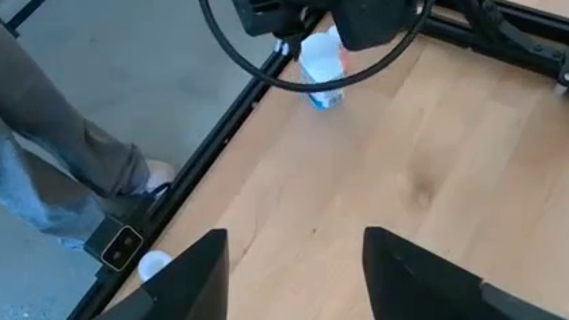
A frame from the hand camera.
> Would the gripper still be short of the white bottle at 323,68 after advancing 500 millimetres in the direction it points?
no
> The white bottle at 323,68, left or right of the fingertips, and how much? In mm, please.
right: 55 millimetres
